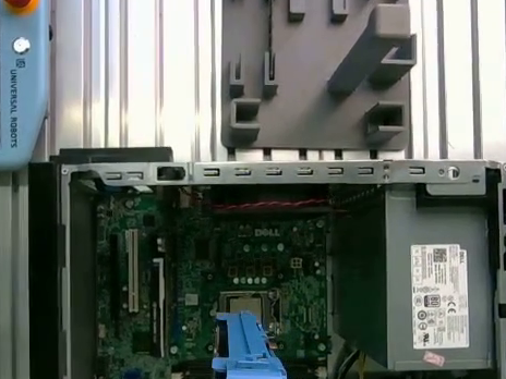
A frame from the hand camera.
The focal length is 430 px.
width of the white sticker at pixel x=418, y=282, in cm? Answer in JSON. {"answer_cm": 4}
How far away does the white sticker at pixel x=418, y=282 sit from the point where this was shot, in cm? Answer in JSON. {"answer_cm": 32}
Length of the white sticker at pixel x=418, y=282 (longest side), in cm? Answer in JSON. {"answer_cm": 8}
